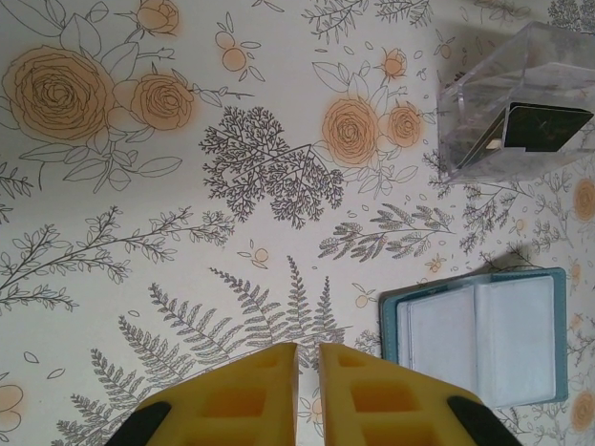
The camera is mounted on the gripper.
Estimate the distance from the camera to point <31, 269>.
Roughly 157 millimetres from the viewpoint.
Does point <223, 293> sit beyond the 300 millimetres mark from the camera?
No.
So is point <92, 169> further from the camera than 400 millimetres, would you say?
No.
Which of point <515, 31> or point <82, 159> is the shorter distance from the camera?
Point <82, 159> is the nearer one.
When you look at this photo, can you tell me which of the two, point <556, 183> or point <561, 286>, is positioned farther away from the camera that took it?
It's point <556, 183>.
